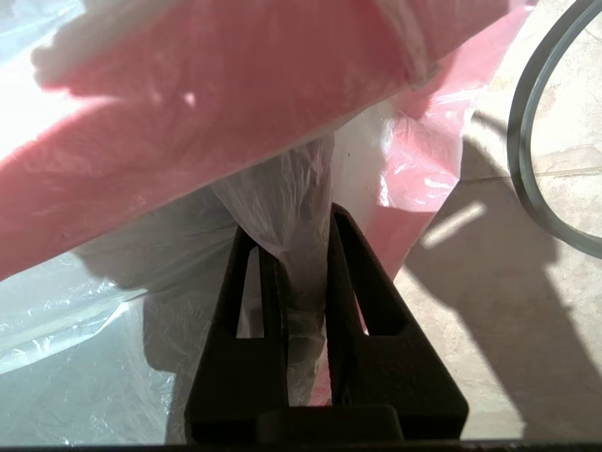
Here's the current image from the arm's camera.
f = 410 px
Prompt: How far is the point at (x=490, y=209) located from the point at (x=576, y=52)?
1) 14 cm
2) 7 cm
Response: 1

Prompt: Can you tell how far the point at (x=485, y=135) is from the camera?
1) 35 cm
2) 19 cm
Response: 1

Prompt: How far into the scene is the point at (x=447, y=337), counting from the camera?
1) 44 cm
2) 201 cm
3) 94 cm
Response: 1

